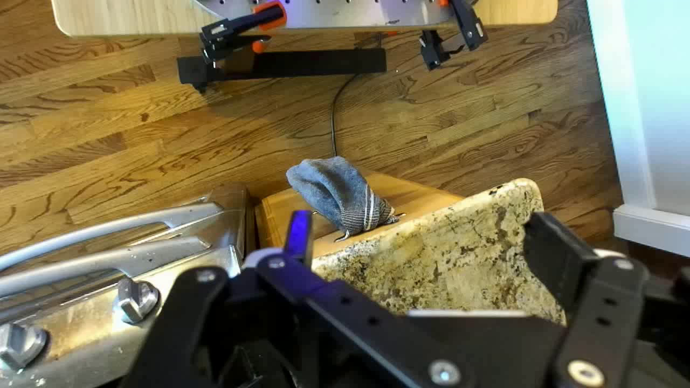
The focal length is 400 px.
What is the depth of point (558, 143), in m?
1.726
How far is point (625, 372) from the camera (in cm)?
6.9
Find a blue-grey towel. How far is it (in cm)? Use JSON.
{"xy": [326, 179], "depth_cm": 78.7}
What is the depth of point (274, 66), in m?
1.339
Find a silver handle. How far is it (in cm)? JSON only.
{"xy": [176, 216], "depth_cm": 84.5}
